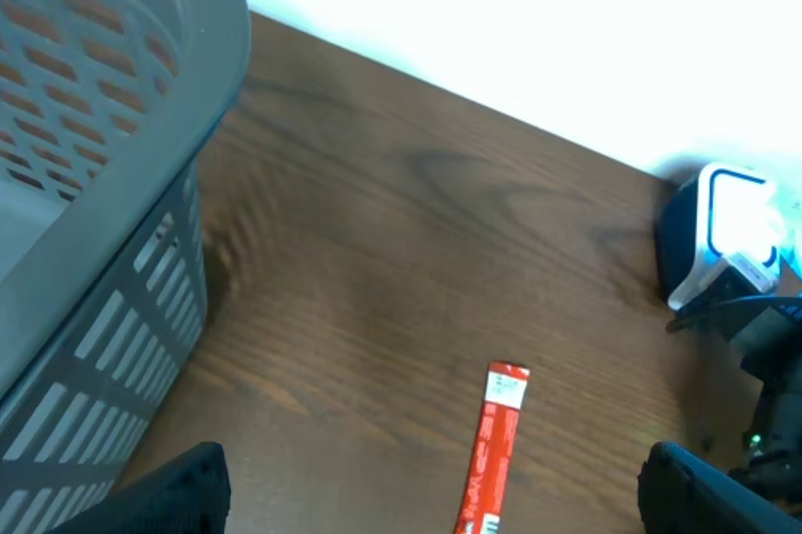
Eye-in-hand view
<question>From the camera's view, which side of the white barcode scanner, right or left, is nearer to the gripper?</question>
<answer>left</answer>
<question>To slide the white barcode scanner to the horizontal centre of the photo, which way should it move, left or right?</question>
<answer>left</answer>
